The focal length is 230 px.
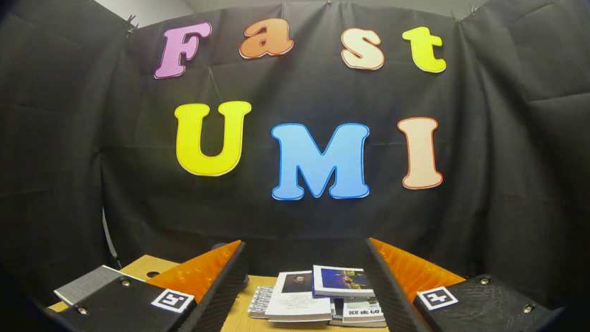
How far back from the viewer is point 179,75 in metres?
0.918

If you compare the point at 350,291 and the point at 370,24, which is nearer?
the point at 350,291

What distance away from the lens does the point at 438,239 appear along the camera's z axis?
80.0 centimetres

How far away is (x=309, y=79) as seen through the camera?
849 mm

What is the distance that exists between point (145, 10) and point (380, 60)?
161.4 centimetres

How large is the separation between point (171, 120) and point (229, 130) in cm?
30.2

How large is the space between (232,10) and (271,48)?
1.288ft

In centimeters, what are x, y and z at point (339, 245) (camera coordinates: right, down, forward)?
(16.5, 35.1, 83.8)

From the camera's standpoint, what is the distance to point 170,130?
912 mm

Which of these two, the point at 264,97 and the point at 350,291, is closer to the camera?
the point at 350,291

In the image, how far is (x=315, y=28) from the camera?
850 mm

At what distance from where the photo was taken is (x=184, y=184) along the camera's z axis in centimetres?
90.1

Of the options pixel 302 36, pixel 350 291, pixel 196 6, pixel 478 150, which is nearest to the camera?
pixel 350 291

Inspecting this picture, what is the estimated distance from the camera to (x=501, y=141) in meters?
0.631

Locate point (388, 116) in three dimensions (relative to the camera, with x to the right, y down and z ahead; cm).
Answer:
(35.5, -21.2, 81.5)

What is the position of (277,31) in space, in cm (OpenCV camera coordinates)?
(-8.7, -68.6, 87.7)

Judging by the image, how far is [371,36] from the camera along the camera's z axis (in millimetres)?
818

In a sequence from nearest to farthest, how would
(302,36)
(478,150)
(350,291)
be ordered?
1. (350,291)
2. (478,150)
3. (302,36)

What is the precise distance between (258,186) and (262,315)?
20.77 inches

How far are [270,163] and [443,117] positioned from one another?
72.2 centimetres

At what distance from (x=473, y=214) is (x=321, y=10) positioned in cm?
124.0

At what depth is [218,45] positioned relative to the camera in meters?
0.901
